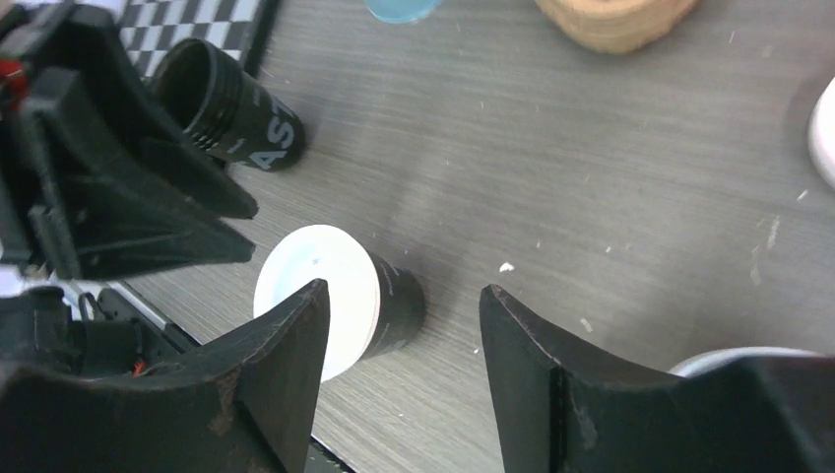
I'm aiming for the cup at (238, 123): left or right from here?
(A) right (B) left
(B) left
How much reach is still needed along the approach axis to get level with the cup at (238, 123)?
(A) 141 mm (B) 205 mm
(B) 205 mm
